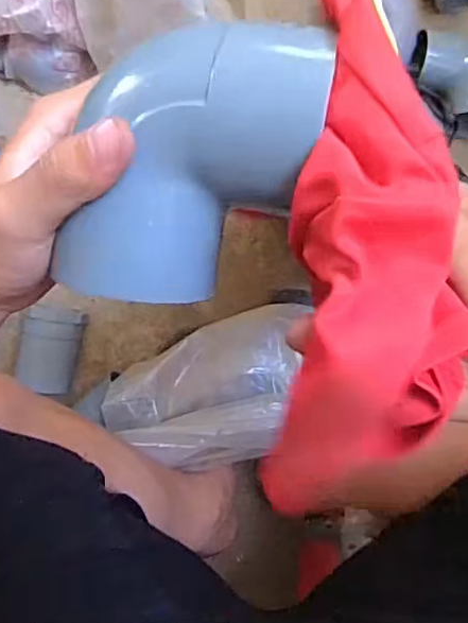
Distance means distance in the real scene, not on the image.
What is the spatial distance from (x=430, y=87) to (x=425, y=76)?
1.3 cm

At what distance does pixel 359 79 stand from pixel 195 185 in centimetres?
6.7

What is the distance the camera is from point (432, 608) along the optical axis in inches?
16.34

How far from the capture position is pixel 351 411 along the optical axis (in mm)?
180

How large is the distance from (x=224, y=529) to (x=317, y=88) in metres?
0.563

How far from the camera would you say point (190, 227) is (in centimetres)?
22.6

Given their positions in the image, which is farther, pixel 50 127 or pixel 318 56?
pixel 50 127

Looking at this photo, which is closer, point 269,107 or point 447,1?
point 269,107

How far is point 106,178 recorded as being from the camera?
19.9cm

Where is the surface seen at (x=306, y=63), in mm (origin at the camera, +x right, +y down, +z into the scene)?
(23, -78, 185)

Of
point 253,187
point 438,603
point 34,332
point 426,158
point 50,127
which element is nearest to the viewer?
point 426,158

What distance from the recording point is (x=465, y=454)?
15.75 inches

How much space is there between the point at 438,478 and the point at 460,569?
0.067 metres

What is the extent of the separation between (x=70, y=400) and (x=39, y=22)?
0.438 m

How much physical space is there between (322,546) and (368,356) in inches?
23.73

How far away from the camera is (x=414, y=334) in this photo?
177 mm

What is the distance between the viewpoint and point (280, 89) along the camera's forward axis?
0.187m

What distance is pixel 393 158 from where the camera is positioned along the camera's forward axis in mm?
177

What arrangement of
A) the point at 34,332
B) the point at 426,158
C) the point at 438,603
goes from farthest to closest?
1. the point at 34,332
2. the point at 438,603
3. the point at 426,158

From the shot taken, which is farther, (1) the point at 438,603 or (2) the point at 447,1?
(2) the point at 447,1

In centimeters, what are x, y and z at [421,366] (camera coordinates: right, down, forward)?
(5.6, 1.6, 17.8)

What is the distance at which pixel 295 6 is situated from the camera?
72.8 centimetres

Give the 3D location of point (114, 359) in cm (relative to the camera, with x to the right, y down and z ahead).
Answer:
(-14.9, 5.9, 74.8)
